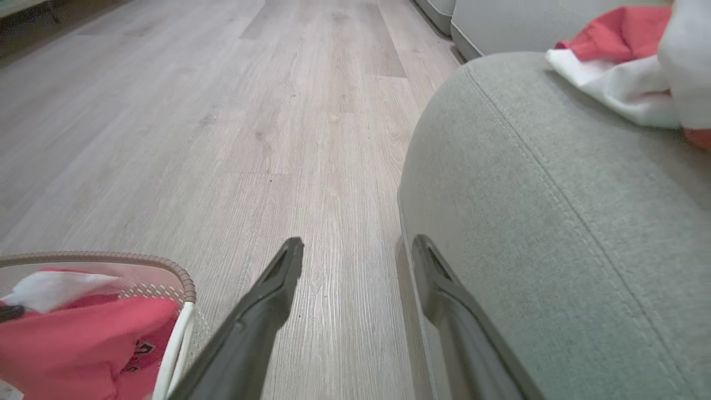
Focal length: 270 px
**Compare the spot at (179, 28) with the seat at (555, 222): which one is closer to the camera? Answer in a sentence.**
Comparing the spot at (179, 28) with the seat at (555, 222), the nearer to the camera is the seat at (555, 222).

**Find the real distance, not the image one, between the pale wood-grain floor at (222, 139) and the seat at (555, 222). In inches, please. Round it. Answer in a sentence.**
Measured in 3D, the distance from the pale wood-grain floor at (222, 139) to the seat at (555, 222) is 31in.

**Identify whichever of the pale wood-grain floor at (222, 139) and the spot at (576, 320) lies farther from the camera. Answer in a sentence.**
Between the pale wood-grain floor at (222, 139) and the spot at (576, 320), the more distant from the lens is the pale wood-grain floor at (222, 139).

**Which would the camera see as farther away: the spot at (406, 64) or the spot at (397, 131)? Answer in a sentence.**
Looking at the spot at (406, 64) and the spot at (397, 131), the one further back is the spot at (406, 64).

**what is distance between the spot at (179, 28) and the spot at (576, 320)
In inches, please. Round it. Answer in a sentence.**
As the crow flies, the spot at (179, 28) to the spot at (576, 320) is 73in.

